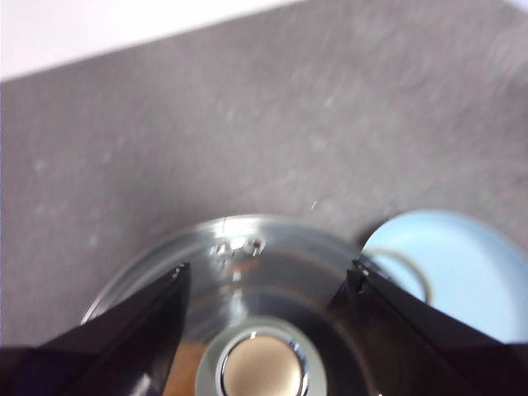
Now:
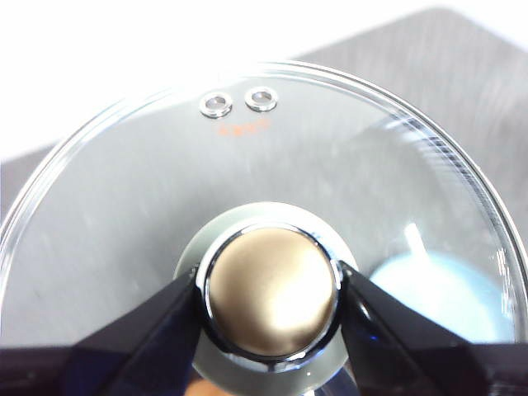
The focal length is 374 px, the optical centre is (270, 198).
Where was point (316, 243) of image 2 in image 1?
moved
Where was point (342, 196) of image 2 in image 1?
[338, 151]
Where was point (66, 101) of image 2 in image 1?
[19, 28]
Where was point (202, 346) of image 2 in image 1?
moved
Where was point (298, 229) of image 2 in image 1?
moved
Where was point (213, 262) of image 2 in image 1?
moved
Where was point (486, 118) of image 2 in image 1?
[492, 77]
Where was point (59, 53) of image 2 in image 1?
out of view
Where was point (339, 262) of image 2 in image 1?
moved
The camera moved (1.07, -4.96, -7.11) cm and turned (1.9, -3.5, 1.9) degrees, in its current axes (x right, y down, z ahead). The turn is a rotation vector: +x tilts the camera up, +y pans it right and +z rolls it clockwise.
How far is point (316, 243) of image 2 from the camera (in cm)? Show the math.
Match in image 1: it moved, so can't triangulate
Depth by eye ≈ 10.9 cm
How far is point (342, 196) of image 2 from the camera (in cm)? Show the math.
Match in image 1: (338, 151)
Lens distortion: small
Corrected for the turn = (338, 151) rotated by (-1.9, 3.5, -1.9) degrees = (360, 160)
Disparity in y = 160 - 196 = -36 px
Pixels from centre = 160 - 198 = -38 px
Depth = (focal length · move down - pixels from centre · move ahead) / disparity = (374 · (-4.96) - (-38) · (-7.11)) / (-36) = (-1855.04 - 270.18) / (-36) = -2125.22 / (-36) = 59.0 cm
